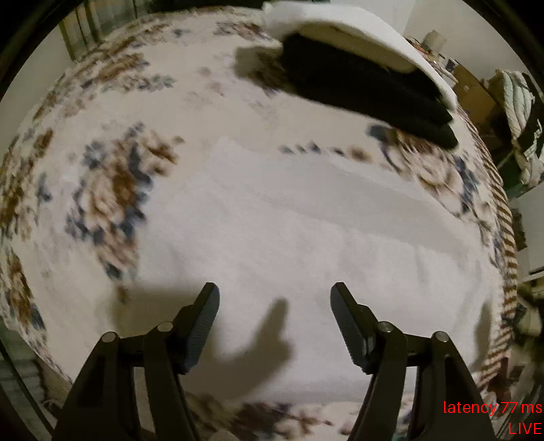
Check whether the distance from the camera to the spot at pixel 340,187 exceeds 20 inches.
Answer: No.
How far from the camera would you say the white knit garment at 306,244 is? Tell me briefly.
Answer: Around 8.3 inches.
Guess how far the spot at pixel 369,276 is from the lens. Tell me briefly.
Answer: Estimated at 8.1 inches.
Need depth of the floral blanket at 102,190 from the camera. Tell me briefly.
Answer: Somewhere near 8.5 inches.
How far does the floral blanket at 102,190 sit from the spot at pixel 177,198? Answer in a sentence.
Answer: They're about 5.3 inches apart.
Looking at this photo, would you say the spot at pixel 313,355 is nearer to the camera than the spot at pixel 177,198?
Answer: Yes.
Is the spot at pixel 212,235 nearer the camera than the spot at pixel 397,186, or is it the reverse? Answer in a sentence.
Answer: The nearer one is the spot at pixel 212,235.
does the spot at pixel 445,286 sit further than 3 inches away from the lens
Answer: Yes.
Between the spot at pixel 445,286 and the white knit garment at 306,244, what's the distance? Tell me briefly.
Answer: About 8.3 inches.
